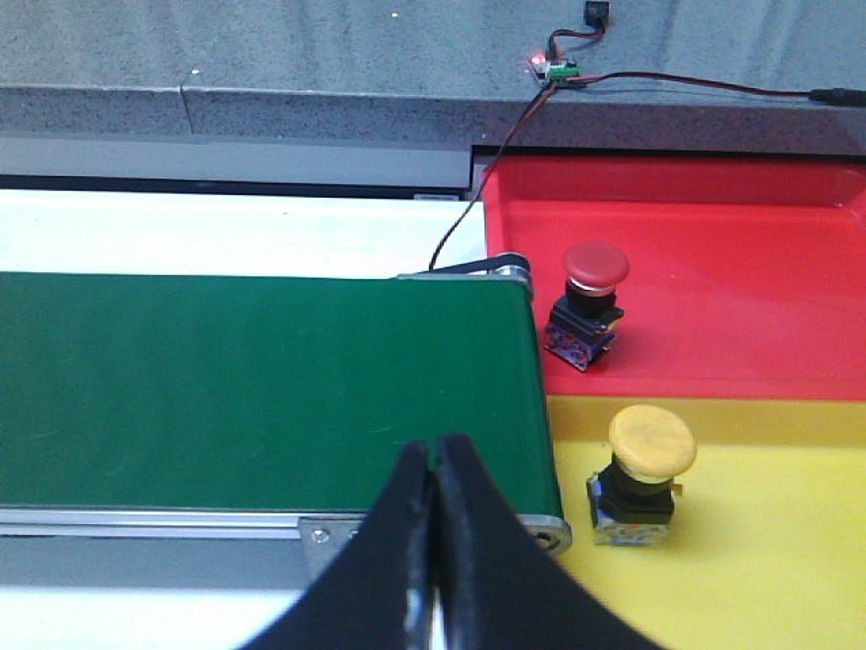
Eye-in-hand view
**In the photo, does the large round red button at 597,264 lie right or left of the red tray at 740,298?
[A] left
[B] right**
A

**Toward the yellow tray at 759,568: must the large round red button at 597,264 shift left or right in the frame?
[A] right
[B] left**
A

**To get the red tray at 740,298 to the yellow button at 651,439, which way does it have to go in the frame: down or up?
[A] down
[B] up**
A

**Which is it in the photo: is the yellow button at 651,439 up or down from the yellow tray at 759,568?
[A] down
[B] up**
B

